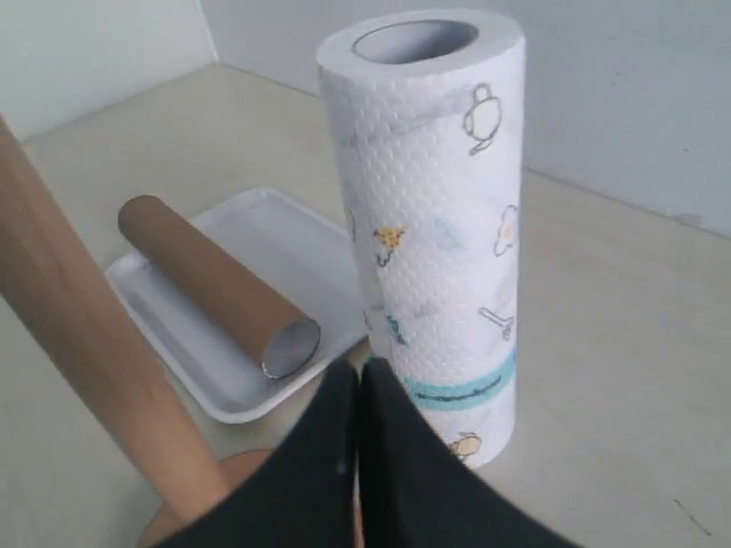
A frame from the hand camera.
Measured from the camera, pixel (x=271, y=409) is 38.9 centimeters away.
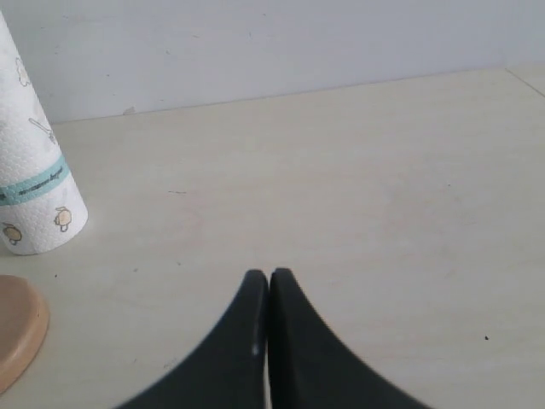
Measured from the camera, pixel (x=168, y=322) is 33.2 centimeters away.
